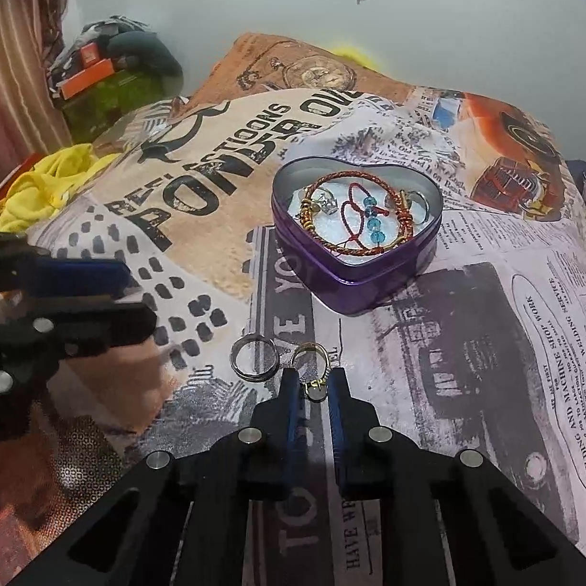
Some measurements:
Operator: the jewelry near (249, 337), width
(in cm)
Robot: ~2.3 centimetres.
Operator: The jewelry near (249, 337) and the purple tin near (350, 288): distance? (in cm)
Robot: ~5.2 centimetres.
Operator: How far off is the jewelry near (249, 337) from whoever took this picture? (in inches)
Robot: ~5.4 inches.
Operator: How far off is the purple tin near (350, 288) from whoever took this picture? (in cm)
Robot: ~13.3 centimetres.
